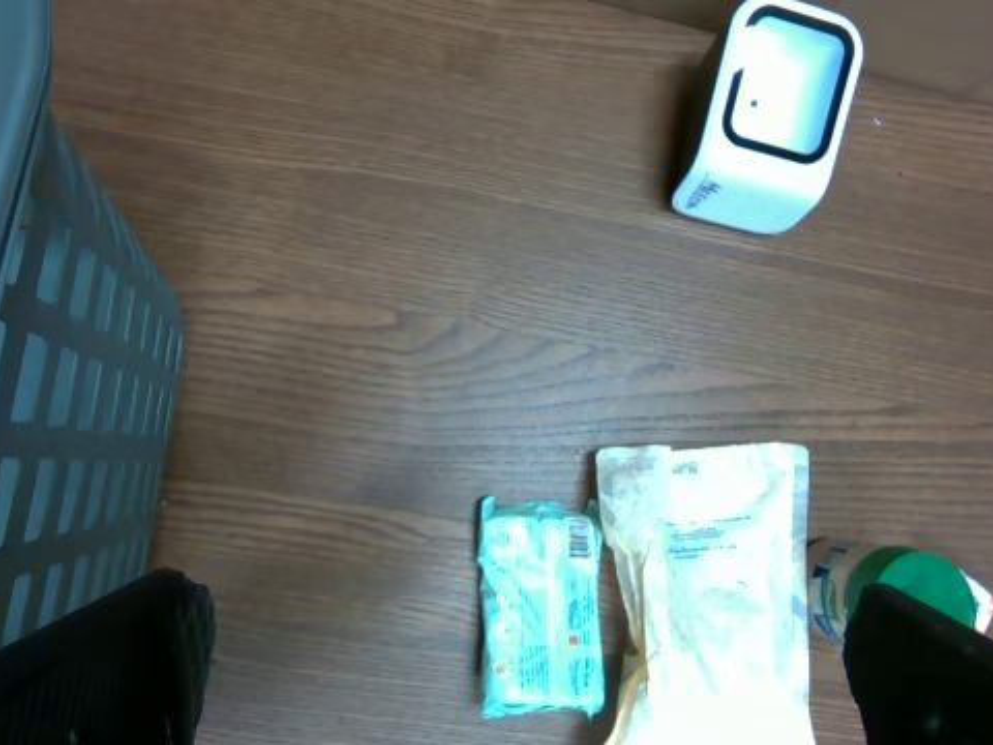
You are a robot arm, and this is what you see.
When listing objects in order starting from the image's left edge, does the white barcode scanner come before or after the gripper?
after

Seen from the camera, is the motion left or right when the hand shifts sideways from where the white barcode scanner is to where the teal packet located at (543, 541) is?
left

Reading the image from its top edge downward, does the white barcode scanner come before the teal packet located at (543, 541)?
yes

